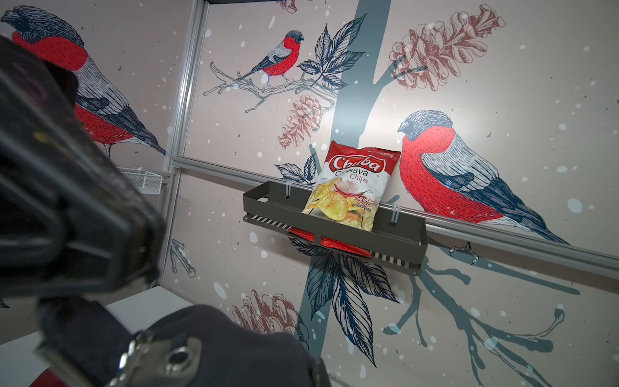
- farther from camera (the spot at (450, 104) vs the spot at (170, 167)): the spot at (170, 167)
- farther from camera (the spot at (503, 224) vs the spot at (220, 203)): the spot at (220, 203)
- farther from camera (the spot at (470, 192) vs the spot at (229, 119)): the spot at (229, 119)
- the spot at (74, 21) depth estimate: 51 centimetres
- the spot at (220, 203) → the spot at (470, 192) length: 72 centimetres
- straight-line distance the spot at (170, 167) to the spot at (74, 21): 39 centimetres
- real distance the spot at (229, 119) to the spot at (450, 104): 65 centimetres
